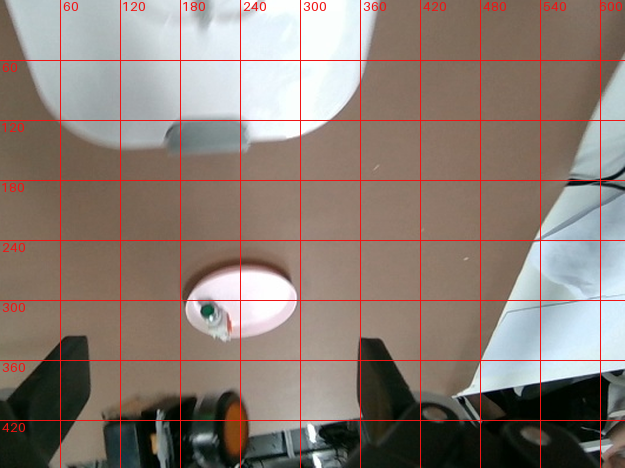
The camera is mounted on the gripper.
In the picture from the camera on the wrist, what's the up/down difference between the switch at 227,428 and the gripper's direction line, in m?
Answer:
Should be 0.108 m down.
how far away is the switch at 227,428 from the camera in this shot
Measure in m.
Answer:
It's about 0.302 m away.
